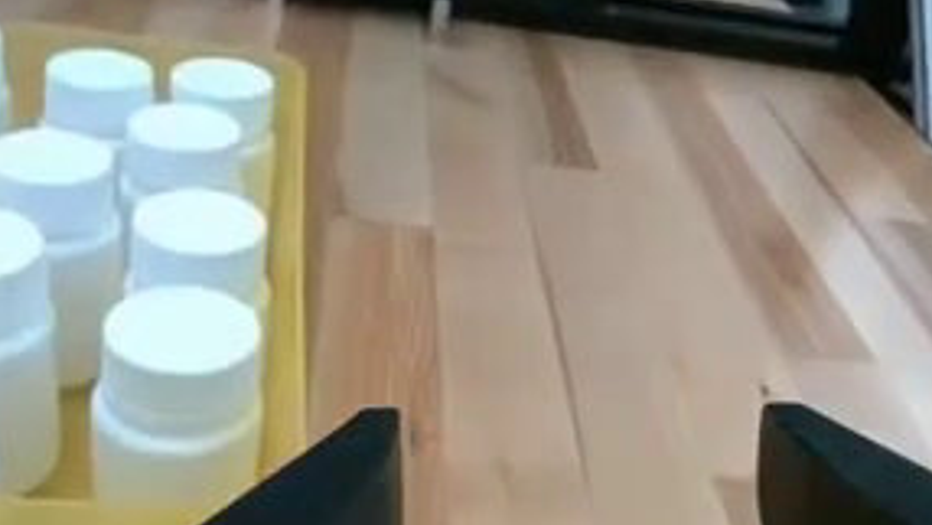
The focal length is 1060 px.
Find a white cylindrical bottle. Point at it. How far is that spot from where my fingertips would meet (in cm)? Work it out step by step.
Where the fingertips would meet: pixel (595, 456), depth: about 11.0 cm
White cylindrical bottle: pixel (43, 164), depth: about 29.8 cm
Forward = object depth - fingertip depth = 29.8 - 11.0 = 18.8 cm
Right of the fingertips: about -13.8 cm
Down from the fingertips: about -4.9 cm
Straight-line distance = sqrt(forward^2 + right^2 + down^2) = sqrt(18.8^2 + (-13.8)^2 + (-4.9)^2) = 23.8 cm
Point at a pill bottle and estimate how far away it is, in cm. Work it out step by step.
Position in the image: (174, 402)
Opposite edges: (100, 390), (259, 401)
Size in the image = sqrt((259 - 100)^2 + (401 - 390)^2) = 159 px
Actual size: about 3.6 cm
Distance = focal length * actual size / size in the image = 1060 * 3.6 / 159 = 24.0 cm
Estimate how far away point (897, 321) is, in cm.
45.2
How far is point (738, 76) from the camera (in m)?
0.708
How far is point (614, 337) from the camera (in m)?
0.404
